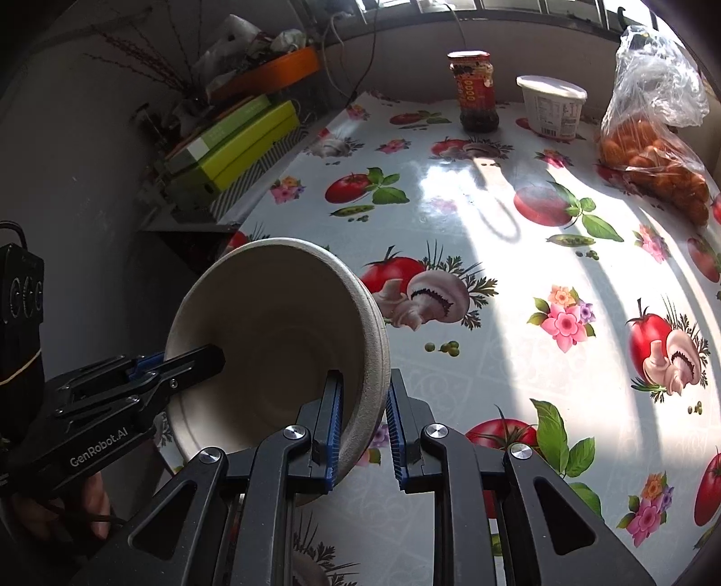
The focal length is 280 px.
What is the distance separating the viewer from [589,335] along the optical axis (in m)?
0.155

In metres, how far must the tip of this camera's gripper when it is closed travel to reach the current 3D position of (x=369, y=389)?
0.036

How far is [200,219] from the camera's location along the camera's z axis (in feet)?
1.544

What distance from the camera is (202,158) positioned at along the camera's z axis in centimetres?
41.0

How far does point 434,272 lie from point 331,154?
0.317 m

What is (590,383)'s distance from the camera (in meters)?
0.138

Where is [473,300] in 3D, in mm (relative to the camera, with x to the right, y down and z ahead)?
(89, -5, 205)

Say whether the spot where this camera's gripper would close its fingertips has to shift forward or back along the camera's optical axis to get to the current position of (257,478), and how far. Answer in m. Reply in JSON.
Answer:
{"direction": "back", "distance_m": 0.072}

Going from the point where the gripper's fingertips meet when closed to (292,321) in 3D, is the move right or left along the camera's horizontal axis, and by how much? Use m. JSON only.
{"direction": "left", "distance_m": 0.041}

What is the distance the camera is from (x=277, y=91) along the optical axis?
1.545ft

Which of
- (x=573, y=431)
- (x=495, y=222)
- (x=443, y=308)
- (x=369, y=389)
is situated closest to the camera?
(x=369, y=389)

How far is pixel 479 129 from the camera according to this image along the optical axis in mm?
342

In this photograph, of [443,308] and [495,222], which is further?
[495,222]

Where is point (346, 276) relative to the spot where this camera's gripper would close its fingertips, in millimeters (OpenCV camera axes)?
(-7, -49, -15)

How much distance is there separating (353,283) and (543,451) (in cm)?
15.8

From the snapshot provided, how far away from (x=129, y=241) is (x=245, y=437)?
3.380ft

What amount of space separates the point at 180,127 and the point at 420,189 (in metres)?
0.869

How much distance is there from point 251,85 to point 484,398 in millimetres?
714

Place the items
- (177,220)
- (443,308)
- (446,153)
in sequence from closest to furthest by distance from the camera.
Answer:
1. (443,308)
2. (446,153)
3. (177,220)

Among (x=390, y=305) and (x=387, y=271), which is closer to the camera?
(x=390, y=305)

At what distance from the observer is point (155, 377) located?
10.7cm

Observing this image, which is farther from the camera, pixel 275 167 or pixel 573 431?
pixel 275 167

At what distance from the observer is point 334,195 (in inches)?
13.77

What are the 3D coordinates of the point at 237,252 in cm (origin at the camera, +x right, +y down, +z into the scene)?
(-6.7, -3.0, 13.9)

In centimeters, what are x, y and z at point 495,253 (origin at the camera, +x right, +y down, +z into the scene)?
(11.9, -4.7, 22.1)

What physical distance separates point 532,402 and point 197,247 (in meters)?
1.062

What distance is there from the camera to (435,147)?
0.348 m
